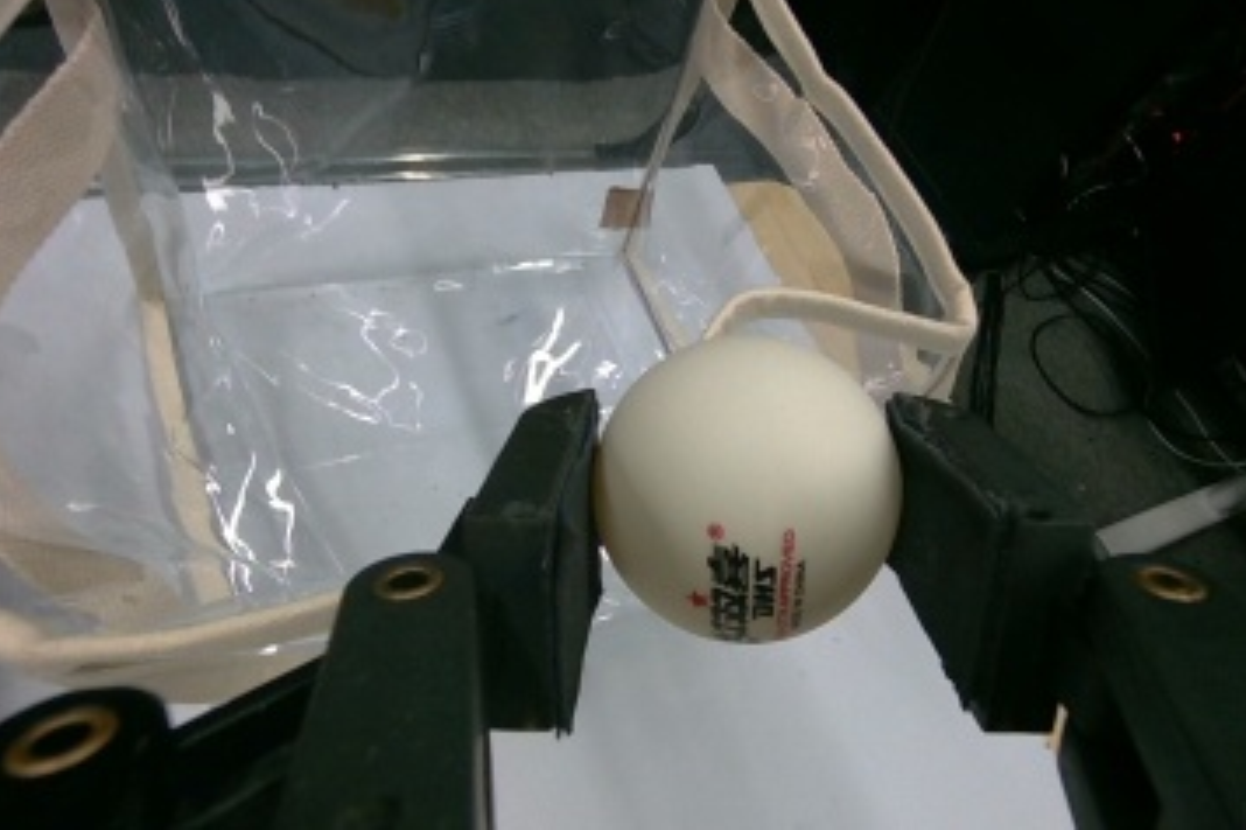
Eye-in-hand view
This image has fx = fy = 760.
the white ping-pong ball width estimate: 3.6 cm
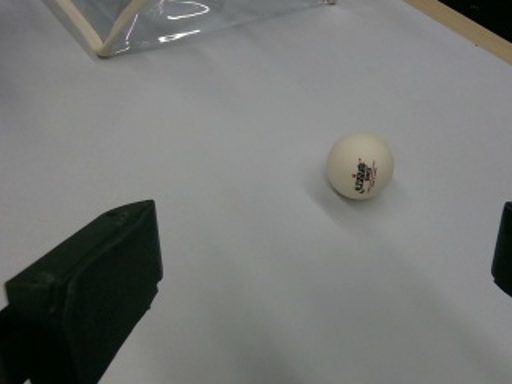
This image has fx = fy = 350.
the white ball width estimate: 3.7 cm
